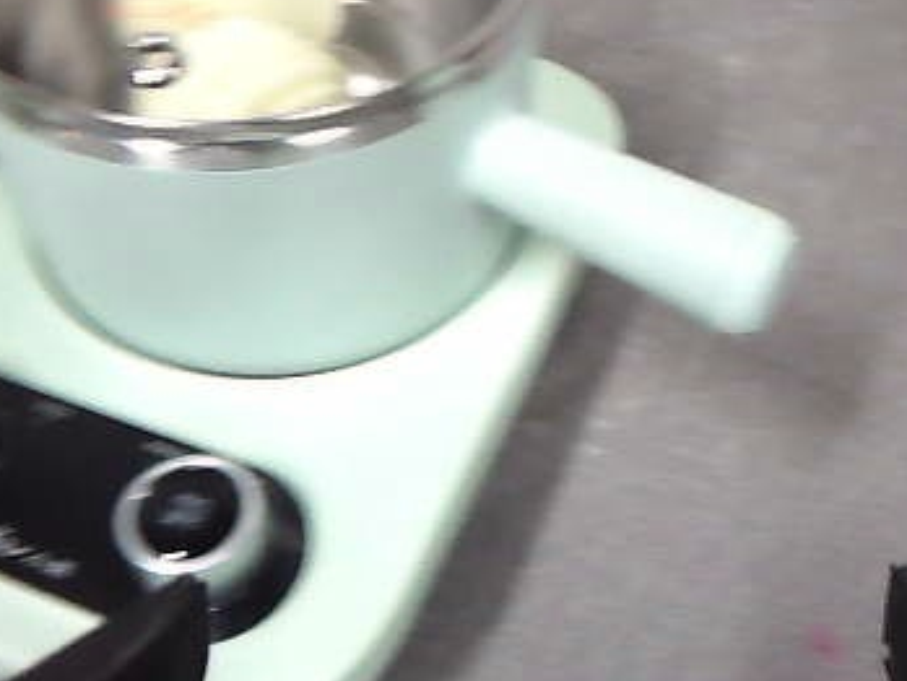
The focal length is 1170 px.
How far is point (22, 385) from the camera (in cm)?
31.9
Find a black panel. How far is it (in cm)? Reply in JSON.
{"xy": [32, 492], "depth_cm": 29.9}
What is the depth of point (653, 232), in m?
0.28
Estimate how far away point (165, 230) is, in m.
0.28
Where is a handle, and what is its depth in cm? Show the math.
Position in the image: (627, 219)
Opposite edges: (473, 135), (782, 290)
Apparent size = sqrt((782 - 473)^2 + (290 - 135)^2) = 346 px
Real size: about 8.6 cm
Distance = focal length * real size / apparent size = 1170 * 8.6 / 346 = 29.1 cm
